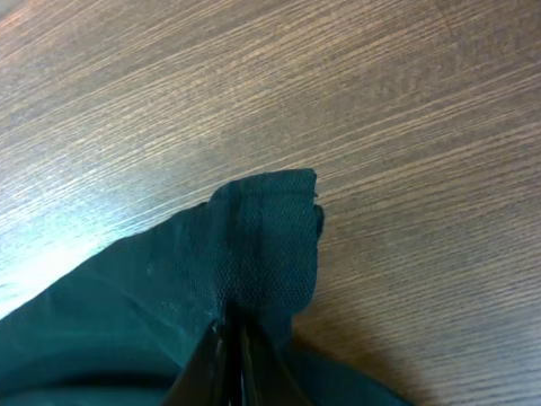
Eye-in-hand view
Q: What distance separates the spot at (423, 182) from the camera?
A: approx. 20.2 cm
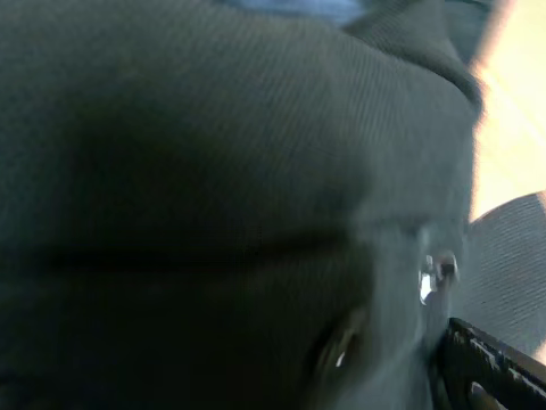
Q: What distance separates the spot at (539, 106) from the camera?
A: approx. 44.6 cm
